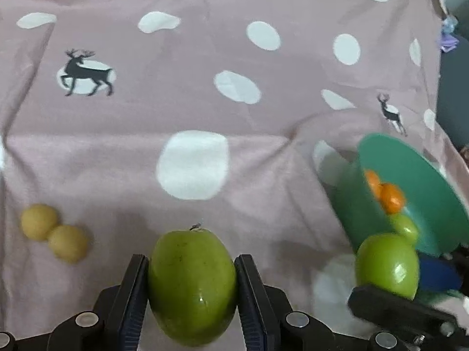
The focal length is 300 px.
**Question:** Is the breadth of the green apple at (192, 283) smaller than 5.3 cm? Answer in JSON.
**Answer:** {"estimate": true}

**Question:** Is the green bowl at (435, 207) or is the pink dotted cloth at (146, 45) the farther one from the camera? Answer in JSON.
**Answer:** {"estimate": "pink dotted cloth"}

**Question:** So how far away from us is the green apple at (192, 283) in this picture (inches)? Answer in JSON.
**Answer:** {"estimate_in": 3.8}

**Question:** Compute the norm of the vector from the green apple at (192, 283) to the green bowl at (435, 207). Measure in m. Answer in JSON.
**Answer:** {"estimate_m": 0.380}

